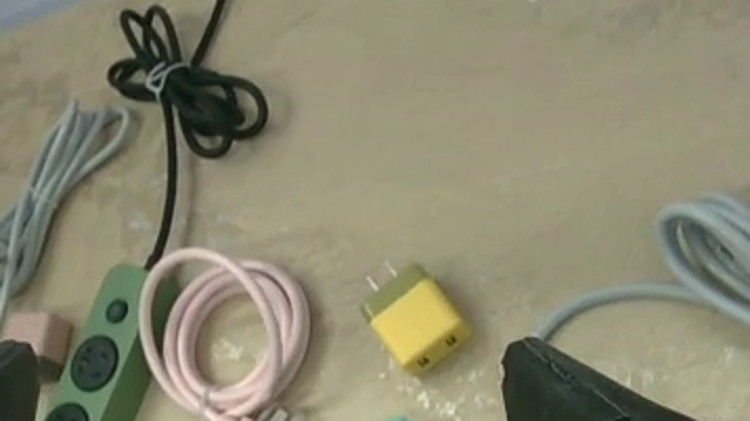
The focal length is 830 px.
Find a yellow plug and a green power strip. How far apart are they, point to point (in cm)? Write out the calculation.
Yellow plug: at (413, 317), depth ≈ 42.8 cm
Green power strip: at (105, 380), depth ≈ 50.4 cm
Difference across the image ≈ 18.1 cm
Depth difference = 50.4 - 42.8 = 7.6 cm
Total distance = √(difference across the image² + depth difference²) = √(18.1² + 7.6²) = 19.6 cm
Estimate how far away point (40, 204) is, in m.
0.61
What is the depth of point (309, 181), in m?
0.53
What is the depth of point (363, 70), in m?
0.54
